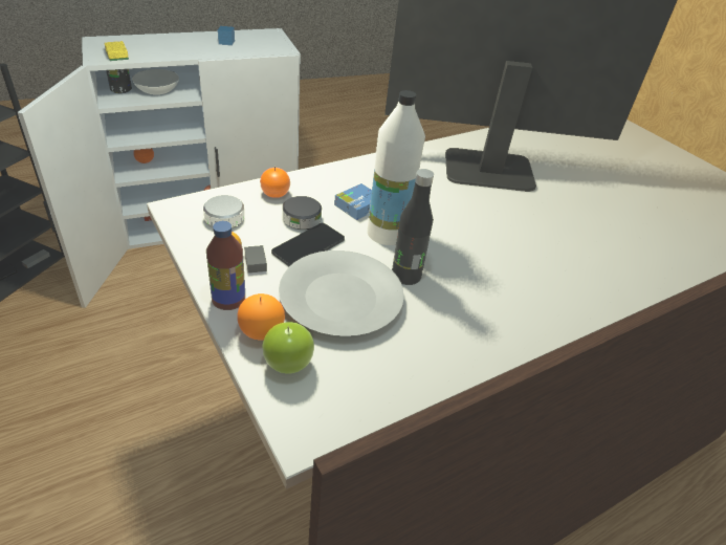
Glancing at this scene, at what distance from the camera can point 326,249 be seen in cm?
115.4

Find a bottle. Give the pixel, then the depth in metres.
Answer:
(414, 232), 1.019 metres

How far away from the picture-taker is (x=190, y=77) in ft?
6.944

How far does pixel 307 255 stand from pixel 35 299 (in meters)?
1.380

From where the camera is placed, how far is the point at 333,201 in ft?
4.251

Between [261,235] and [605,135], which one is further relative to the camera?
[605,135]

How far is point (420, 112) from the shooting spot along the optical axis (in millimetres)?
1373

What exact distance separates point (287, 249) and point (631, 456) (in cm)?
90.8

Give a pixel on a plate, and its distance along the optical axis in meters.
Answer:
[341, 292], 1.062 meters

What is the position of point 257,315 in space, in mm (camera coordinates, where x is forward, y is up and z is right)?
(913, -70, -172)

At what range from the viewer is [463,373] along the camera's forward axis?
3.107ft

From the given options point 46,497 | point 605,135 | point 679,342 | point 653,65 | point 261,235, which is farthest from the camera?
point 653,65

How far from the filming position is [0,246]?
195.6 centimetres

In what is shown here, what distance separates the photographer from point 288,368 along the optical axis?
87.5 centimetres

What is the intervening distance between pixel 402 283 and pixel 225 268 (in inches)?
13.60

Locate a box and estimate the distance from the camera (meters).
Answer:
[354,201], 1.251 meters

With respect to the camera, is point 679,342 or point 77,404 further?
point 77,404

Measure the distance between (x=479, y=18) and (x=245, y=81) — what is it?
100.2 cm

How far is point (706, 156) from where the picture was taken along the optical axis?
1599 millimetres

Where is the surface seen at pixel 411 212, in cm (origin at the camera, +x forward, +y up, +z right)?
(100.7, 10.6, 8.4)

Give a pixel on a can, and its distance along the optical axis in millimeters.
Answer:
(224,210), 1175 millimeters
